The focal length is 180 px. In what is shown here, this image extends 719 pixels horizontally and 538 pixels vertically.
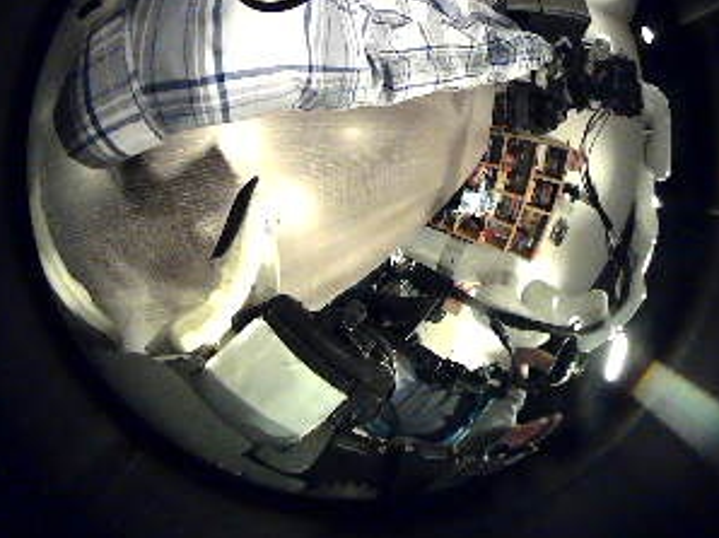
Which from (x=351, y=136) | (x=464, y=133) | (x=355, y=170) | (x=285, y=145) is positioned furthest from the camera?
(x=464, y=133)

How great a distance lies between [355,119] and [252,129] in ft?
0.279

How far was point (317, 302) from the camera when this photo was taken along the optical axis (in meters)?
0.228

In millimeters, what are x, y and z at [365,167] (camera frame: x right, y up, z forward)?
(6, 92, 152)

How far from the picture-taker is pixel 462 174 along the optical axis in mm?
404

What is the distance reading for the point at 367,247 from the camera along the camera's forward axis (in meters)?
0.234

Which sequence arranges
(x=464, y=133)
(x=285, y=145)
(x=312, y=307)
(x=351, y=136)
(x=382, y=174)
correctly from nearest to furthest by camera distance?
(x=285, y=145) < (x=351, y=136) < (x=382, y=174) < (x=312, y=307) < (x=464, y=133)

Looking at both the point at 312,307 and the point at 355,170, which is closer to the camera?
the point at 355,170

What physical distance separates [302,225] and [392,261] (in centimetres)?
39.7

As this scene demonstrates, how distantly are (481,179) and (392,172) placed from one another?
174.4 cm

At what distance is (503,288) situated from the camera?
350 mm

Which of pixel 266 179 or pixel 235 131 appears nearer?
pixel 235 131

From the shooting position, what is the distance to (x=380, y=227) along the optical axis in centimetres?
23.0

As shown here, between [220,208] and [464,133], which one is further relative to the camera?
[464,133]

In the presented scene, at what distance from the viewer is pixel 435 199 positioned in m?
0.326

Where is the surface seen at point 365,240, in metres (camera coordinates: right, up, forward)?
(0.007, 0.034, 0.221)

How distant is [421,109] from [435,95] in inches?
1.95

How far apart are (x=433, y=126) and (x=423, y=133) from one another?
0.033m

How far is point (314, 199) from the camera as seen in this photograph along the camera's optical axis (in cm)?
13.6

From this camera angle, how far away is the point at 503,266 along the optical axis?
0.354 meters

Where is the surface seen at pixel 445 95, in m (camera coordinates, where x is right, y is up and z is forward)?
(0.142, 0.246, 0.173)

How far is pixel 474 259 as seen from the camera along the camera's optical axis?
38.3cm

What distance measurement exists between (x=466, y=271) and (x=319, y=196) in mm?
382
